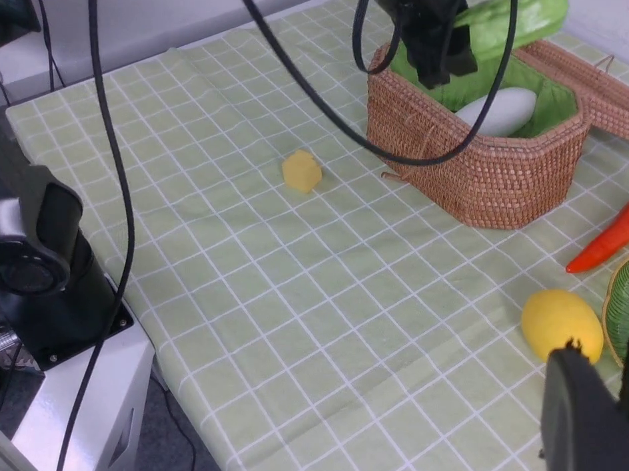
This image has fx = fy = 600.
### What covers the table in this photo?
A pale green checked cloth

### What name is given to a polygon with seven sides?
Heptagon

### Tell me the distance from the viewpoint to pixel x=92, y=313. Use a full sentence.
The range from the camera to pixel x=92, y=313 is 24 in.

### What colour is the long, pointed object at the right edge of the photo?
Red

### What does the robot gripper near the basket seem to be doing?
It seems to be putting a green object into the basket or taking it out.

